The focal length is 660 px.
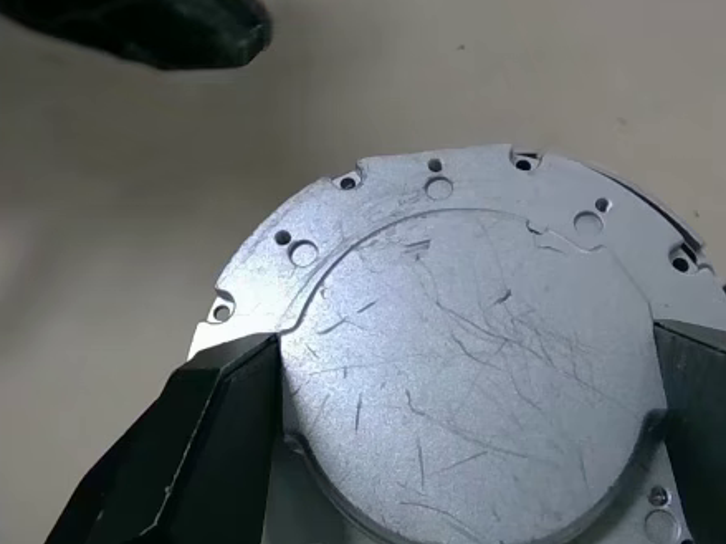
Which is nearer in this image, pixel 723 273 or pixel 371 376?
pixel 371 376

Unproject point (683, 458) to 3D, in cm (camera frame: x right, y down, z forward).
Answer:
(4.3, 2.5, 8.5)

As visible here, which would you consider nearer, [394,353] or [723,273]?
[394,353]

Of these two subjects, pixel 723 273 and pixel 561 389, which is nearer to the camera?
pixel 561 389

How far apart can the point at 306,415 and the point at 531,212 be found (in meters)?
0.047

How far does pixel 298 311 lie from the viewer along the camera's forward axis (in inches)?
3.92

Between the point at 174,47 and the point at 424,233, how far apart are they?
5.1cm

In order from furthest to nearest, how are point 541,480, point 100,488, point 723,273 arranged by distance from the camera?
1. point 723,273
2. point 541,480
3. point 100,488

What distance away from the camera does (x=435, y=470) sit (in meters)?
0.088

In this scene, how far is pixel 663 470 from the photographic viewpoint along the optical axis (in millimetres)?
88

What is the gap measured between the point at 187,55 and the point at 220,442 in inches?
2.63

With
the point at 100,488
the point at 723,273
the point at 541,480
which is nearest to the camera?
the point at 100,488

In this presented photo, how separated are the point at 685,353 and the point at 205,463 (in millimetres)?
64

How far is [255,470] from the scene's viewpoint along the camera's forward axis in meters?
0.084

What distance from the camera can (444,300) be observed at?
98 mm

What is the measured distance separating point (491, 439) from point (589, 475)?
0.046ft

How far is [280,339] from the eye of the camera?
3.88 inches

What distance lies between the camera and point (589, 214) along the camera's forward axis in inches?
3.97

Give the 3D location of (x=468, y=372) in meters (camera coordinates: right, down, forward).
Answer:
(0.015, 0.015, 0.094)

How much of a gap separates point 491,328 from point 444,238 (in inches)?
0.62

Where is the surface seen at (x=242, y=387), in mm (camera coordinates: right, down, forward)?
(-15, 15, 82)

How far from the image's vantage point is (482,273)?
3.90 inches

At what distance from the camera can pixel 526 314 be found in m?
0.096
